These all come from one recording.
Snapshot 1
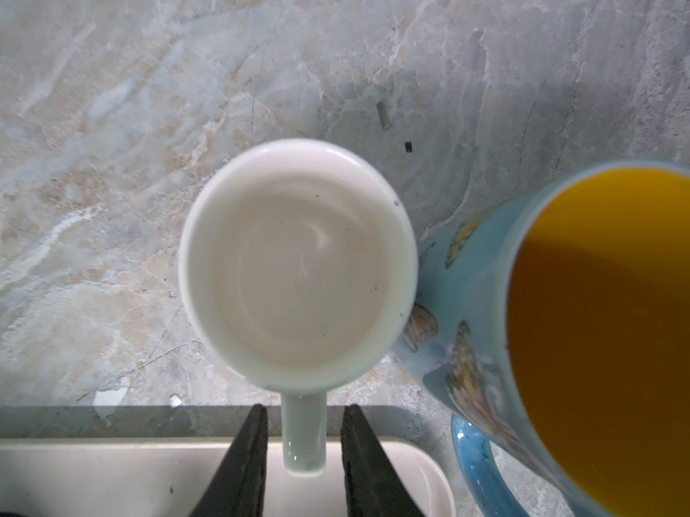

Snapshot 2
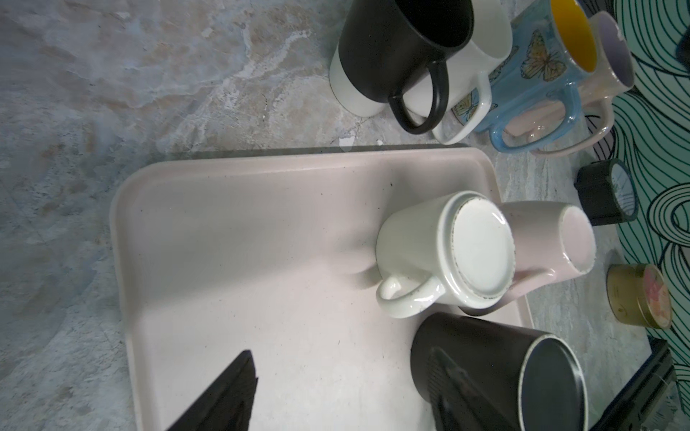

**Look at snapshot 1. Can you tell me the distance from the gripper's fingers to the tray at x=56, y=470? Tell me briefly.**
Estimated at 6.6 inches.

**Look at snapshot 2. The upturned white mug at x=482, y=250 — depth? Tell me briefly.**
I'd estimate 6.9 inches.

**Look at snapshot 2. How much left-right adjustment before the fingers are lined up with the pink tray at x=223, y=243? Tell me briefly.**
About 3.3 inches left, I think.

